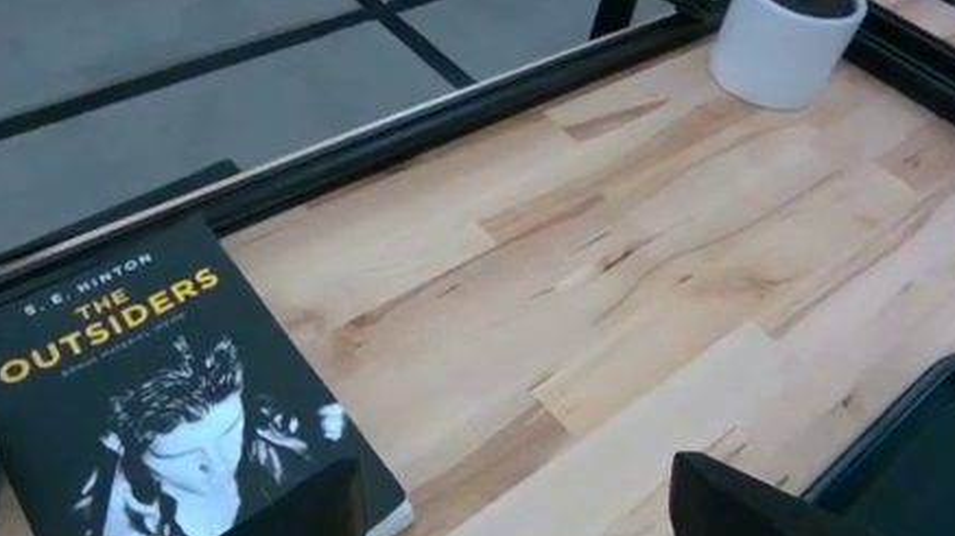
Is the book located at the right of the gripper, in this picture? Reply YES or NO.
NO

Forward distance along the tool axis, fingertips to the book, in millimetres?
219 mm

